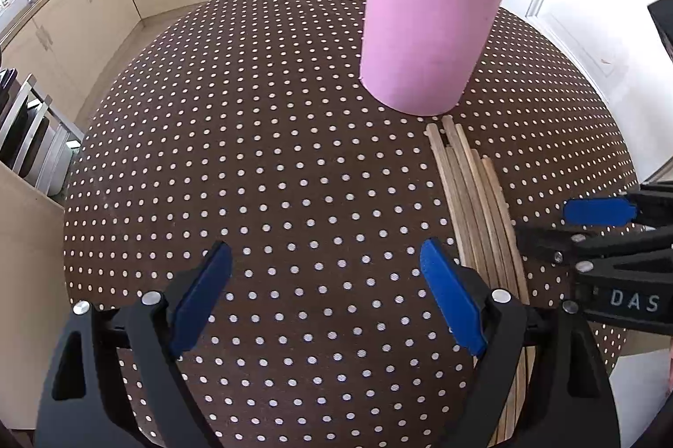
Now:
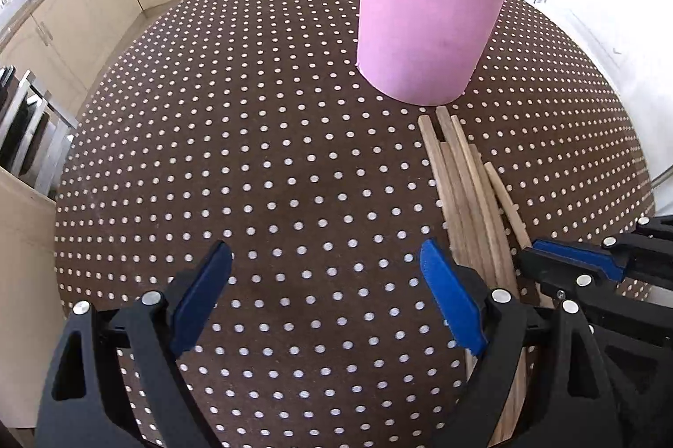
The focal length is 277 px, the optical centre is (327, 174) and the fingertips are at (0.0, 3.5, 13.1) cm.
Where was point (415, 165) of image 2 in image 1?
[414, 168]
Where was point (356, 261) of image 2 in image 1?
[363, 254]
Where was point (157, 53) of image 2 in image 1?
[168, 62]
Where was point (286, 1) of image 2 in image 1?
[292, 16]
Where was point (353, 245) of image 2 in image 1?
[361, 239]
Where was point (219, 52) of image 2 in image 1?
[230, 64]
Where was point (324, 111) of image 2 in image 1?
[331, 120]
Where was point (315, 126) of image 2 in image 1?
[323, 133]
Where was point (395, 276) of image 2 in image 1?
[399, 267]
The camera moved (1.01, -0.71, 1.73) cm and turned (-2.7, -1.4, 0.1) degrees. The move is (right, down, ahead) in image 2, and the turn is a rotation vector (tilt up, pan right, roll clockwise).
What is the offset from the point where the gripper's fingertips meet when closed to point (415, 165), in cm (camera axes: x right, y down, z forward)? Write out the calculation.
Same point in image 1: (414, 168)
Lens distortion: small
With the camera's turn undone = (414, 168) rotated by (2.7, 1.4, -0.1) degrees = (422, 155)
Shift in y = 155 − 165 = -10 px
Pixels from centre = 155 − 174 = -19 px
Depth = (focal length × move down − pixels from centre × move ahead) ÷ shift = (277 × (-0.71) − (-19) × 1.73) ÷ (-10) = (-196.67 − (-32.87)) ÷ (-10) = -163.8 ÷ (-10) = 16.4 cm
Right of the camera ≈ 5.4 cm
Down from the camera ≈ -0.6 cm
From the fingertips = (right, down, depth) − fingertips = (5.4, -0.6, 16.4) − (0.0, 3.5, 13.1) = (5.4, -4.1, 3.3) cm
If I closed now, would that point be between the fingertips? no
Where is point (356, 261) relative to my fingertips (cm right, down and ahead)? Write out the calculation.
Same point in image 1: (363, 254)
Lens distortion: small
With the camera's turn undone = (363, 254) rotated by (2.7, 1.4, -0.1) degrees = (370, 240)
Shift in y = 240 − 261 = -21 px
Pixels from centre = 240 − 174 = 66 px
Depth = (focal length × move down − pixels from centre × move ahead) ÷ shift = (277 × (-0.71) − 66 × 1.73) ÷ (-21) = (-196.67 − 114.18) ÷ (-21) = -310.85 ÷ (-21) = 14.8 cm
Right of the camera ≈ 1.6 cm
Down from the camera ≈ 4.9 cm
From the fingertips = (right, down, depth) − fingertips = (1.6, 4.9, 14.8) − (0.0, 3.5, 13.1) = (1.6, 1.4, 1.7) cm
If I closed now, would that point be between the fingertips? maybe
